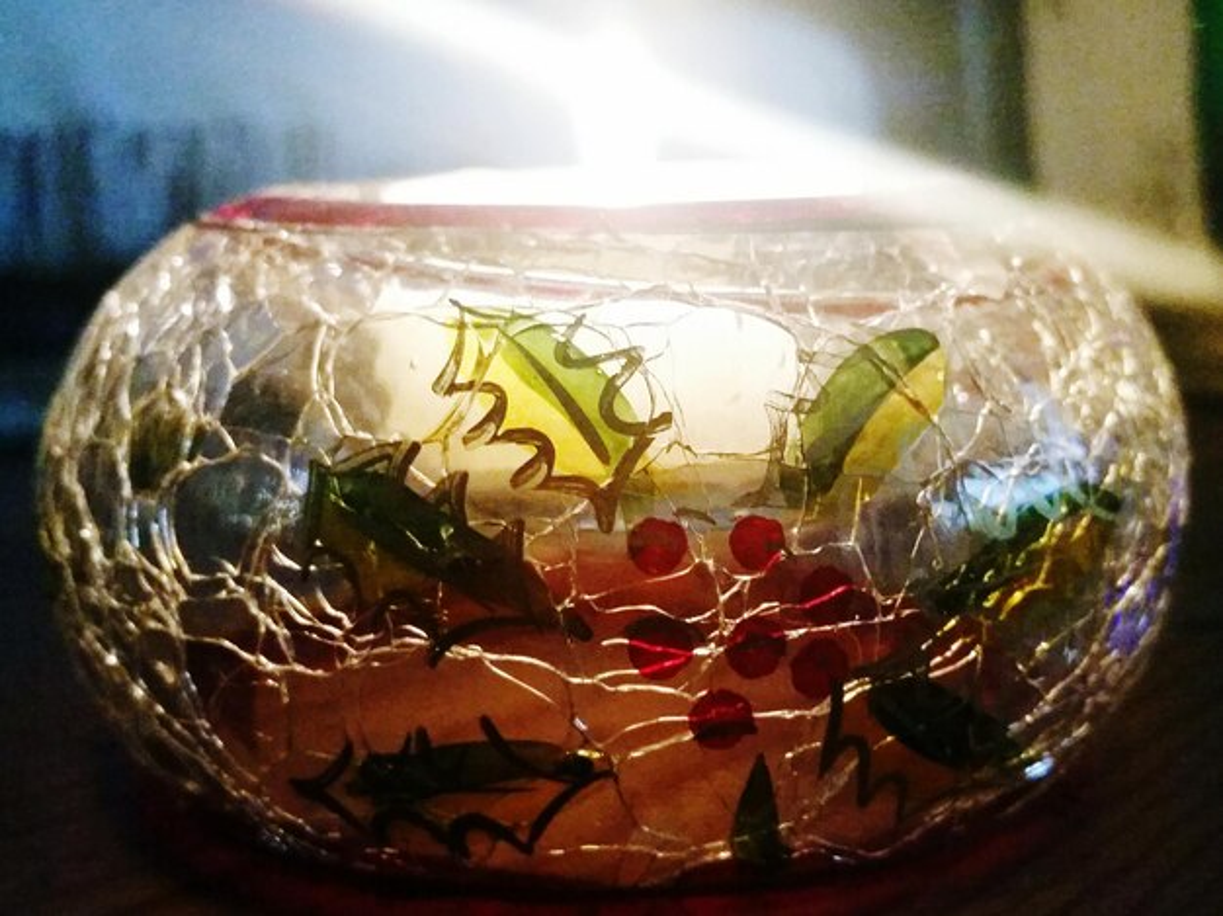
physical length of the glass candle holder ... 10.0 centimeters
